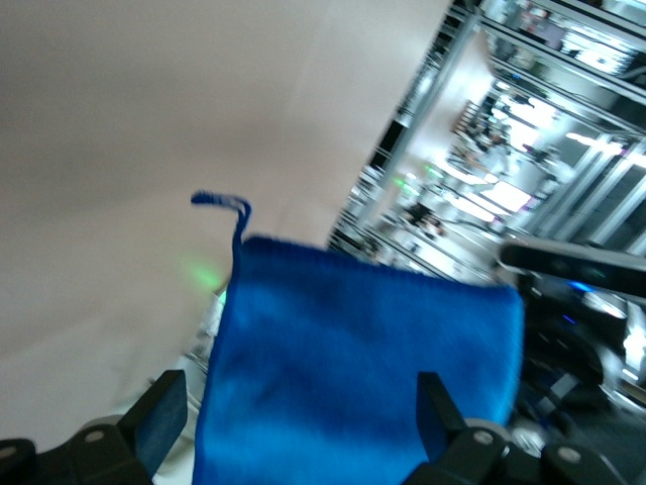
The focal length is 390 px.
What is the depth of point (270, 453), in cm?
17.0
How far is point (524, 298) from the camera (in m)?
0.289
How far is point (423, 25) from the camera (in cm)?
117.4
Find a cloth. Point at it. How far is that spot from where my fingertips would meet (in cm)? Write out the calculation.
Where the fingertips would meet: at (301, 394), depth ≈ 16.4 cm
Cloth: at (326, 338), depth ≈ 18.5 cm
Ahead = object depth − fingertip depth = 18.5 − 16.4 = 2.1 cm
Right of the fingertips ≈ 1.0 cm
Down from the fingertips ≈ -1.9 cm
Total distance = √(ahead² + right² + down²) = √(2.1² + 1.0² + (-1.9)²) = 3.0 cm
